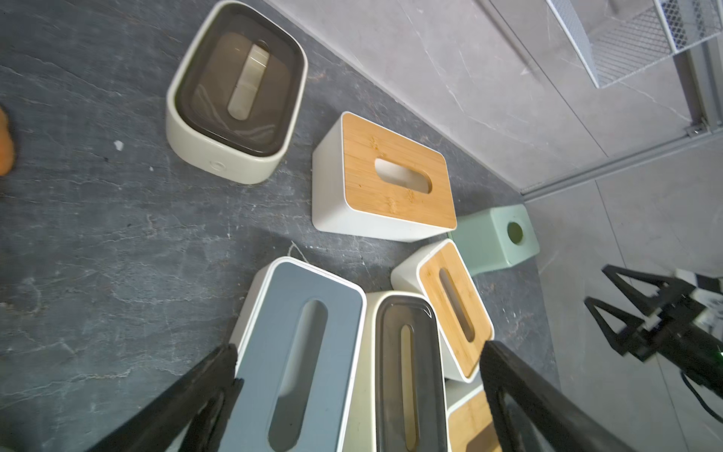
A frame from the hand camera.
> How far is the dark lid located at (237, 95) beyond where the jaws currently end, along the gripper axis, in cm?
24.3
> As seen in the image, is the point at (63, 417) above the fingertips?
no
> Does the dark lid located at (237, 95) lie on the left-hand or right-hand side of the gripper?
left
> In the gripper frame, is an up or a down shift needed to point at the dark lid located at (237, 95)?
up
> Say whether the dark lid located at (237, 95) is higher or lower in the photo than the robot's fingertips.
higher
